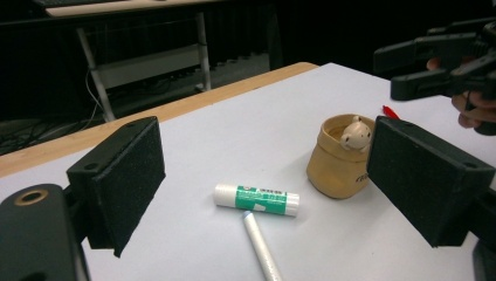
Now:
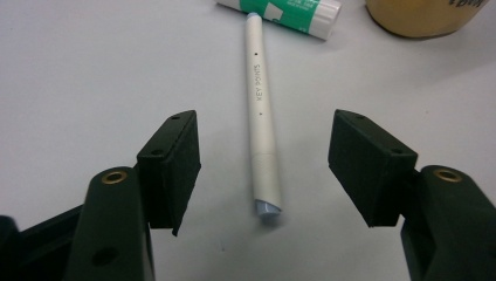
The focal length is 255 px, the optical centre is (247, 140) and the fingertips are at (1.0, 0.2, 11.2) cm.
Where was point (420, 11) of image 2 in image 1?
[342, 187]
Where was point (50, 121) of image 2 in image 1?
out of view
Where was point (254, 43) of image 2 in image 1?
[257, 237]
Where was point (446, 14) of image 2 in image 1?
[356, 186]
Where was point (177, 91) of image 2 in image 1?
out of view
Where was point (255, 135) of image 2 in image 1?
out of view
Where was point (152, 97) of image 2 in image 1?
out of view
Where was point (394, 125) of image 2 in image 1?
[359, 270]
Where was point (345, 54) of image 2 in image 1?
[311, 222]
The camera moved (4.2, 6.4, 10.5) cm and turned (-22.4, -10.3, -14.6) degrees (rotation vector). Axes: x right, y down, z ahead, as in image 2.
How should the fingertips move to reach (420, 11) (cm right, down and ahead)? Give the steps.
In image 1: (342, 187)
Lens distortion: small
Corrected for the turn = (342, 187) rotated by (22.4, 10.3, 14.6) degrees = (393, 117)
Parallax in y = 117 − 11 = 106 px
Pixels from centre = 117 − 140 = -23 px
Depth = (focal length × move down − pixels from centre × move ahead) / parallax = (255 × 6.4 − (-23) × 10.5) / 106 = (1632 − (-241.5)) / 106 = 1873.5 / 106 = 17.7 cm
Right of the camera ≈ 12.2 cm
Down from the camera ≈ -9.2 cm
From the fingertips = (right, down, depth) − fingertips = (12.2, -9.2, 17.7) − (1.0, 0.2, 11.2) = (11.2, -9.4, 6.5) cm
Is that point where the fingertips would close? no
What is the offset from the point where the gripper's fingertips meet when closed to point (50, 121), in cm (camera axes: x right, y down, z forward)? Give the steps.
In image 1: out of view, so can't triangulate
Depth ≈ 14.2 cm
Right of the camera = (x − centre x) × depth / focal length = (50 − 247) × 14.2 / 255 = -11.0 cm
Down from the camera = (y − centre y) × depth / focal length = (121 − 140) × 14.2 / 255 = -1.1 cm
From the fingertips = (right, down, depth) − fingertips = (-11.0, -1.1, 14.2) − (1.0, 0.2, 11.2) = (-12.0, -1.3, 3.0) cm
Is that point where the fingertips would close? no
